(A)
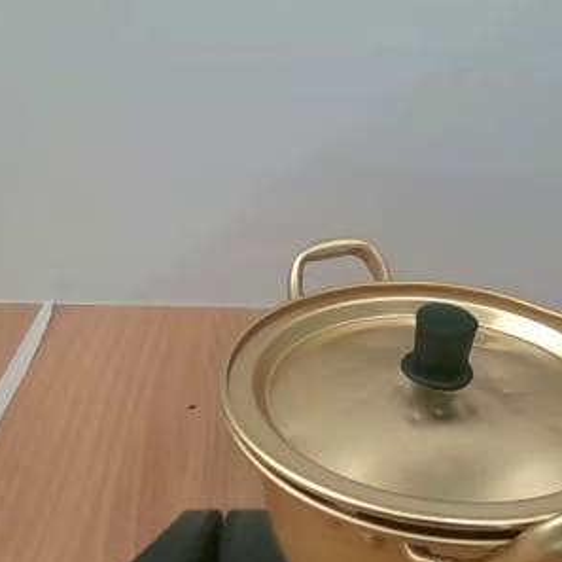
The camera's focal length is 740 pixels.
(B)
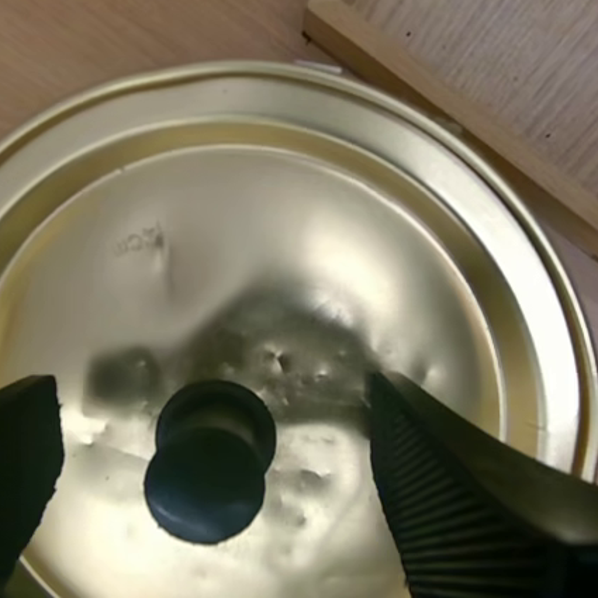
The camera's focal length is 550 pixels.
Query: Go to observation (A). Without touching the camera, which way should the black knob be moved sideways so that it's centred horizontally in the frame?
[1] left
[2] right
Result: [1] left
